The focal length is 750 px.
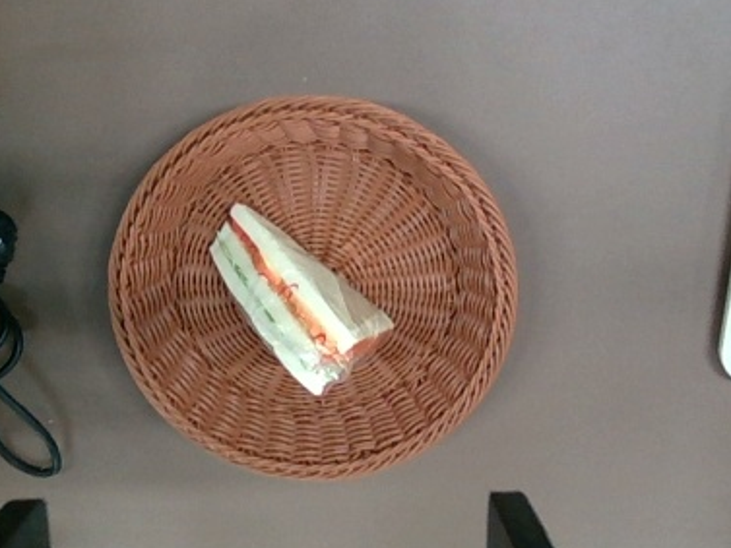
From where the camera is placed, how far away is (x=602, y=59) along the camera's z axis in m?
0.547

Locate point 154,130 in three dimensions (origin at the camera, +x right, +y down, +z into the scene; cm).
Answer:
(-15.7, -10.6, 55.4)

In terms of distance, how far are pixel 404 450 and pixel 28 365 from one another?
1.021 feet

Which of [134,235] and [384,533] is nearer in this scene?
[134,235]

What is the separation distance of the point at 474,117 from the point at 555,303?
0.541 ft

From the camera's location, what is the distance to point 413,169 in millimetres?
544

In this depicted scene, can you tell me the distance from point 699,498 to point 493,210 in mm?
350

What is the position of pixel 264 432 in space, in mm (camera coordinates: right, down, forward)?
(-80, 125, 596)

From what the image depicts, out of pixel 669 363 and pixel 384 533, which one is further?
pixel 384 533

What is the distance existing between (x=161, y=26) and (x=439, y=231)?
0.821 ft

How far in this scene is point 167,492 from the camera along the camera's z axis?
0.651m

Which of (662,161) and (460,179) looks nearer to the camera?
(460,179)

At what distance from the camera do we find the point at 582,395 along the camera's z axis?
0.632 metres

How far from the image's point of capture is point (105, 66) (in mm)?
539

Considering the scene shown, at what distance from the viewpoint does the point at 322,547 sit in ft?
2.203

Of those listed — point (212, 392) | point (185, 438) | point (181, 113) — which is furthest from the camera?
point (185, 438)

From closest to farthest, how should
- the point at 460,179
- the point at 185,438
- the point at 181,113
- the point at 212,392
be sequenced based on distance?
the point at 460,179 → the point at 181,113 → the point at 212,392 → the point at 185,438

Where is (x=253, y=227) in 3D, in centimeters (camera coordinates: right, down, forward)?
(-7.9, -3.3, 53.0)

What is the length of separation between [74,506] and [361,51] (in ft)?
1.489

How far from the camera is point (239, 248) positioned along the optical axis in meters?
0.535

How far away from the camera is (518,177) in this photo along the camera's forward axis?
573 mm

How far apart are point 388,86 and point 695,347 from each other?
0.332 m

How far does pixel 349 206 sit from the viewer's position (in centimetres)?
55.8
